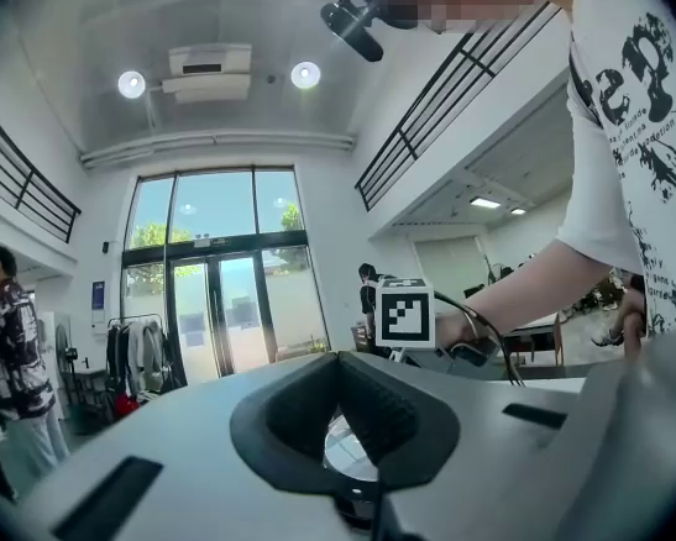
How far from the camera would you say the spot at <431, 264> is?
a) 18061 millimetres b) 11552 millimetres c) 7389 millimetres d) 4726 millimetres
d)
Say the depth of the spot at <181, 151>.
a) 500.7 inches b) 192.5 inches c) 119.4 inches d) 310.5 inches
c)
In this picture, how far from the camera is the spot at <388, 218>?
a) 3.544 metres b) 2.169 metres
a)
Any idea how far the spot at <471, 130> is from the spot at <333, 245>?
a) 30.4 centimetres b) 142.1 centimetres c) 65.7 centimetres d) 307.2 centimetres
d)
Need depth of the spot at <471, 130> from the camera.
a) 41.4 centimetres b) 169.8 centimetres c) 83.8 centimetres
b)
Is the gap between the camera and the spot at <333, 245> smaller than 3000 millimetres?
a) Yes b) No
b)
